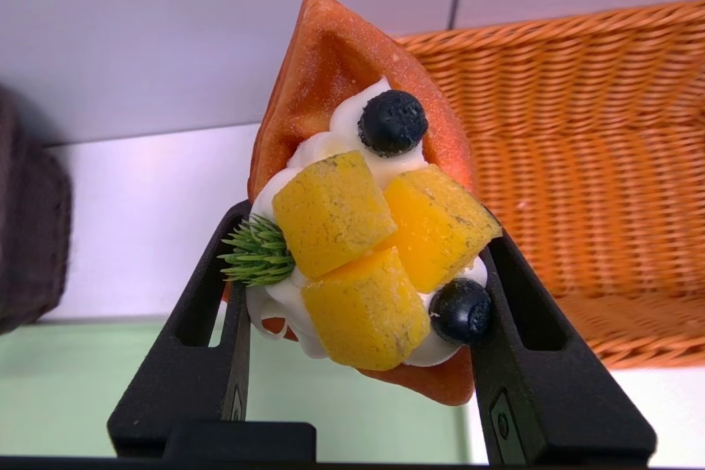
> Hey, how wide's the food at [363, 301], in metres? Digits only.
0.023
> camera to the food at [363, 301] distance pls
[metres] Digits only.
0.085
